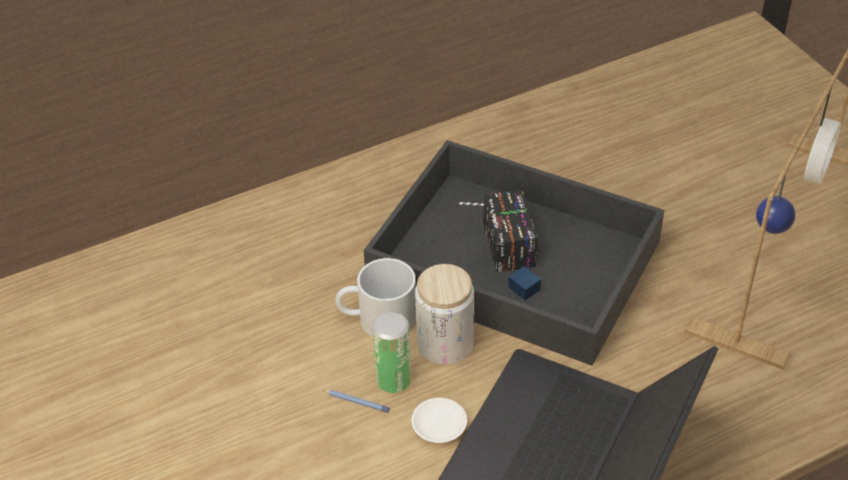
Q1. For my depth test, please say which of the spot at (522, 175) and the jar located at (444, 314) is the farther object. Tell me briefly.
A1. The spot at (522, 175) is further.

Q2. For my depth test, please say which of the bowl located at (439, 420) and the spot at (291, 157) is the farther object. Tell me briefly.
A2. The spot at (291, 157) is further.

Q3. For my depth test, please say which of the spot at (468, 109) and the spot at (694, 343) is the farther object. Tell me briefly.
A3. The spot at (468, 109) is further.

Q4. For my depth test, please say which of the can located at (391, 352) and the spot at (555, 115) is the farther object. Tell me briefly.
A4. The spot at (555, 115) is further.

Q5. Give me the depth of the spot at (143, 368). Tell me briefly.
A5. Roughly 205 cm.

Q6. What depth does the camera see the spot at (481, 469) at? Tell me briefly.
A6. Approximately 189 cm.

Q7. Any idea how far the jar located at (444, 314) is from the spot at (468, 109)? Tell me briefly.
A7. roughly 191 cm

